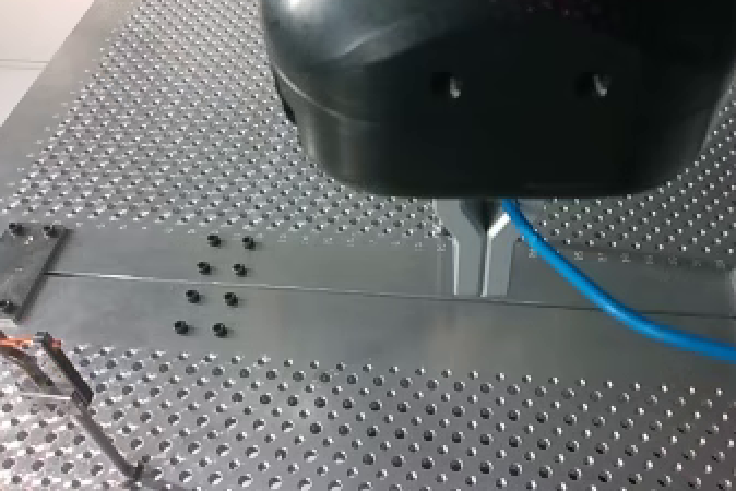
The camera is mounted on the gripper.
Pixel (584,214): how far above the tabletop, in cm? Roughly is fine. About 0 centimetres
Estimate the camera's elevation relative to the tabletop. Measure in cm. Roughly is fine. About 44 centimetres
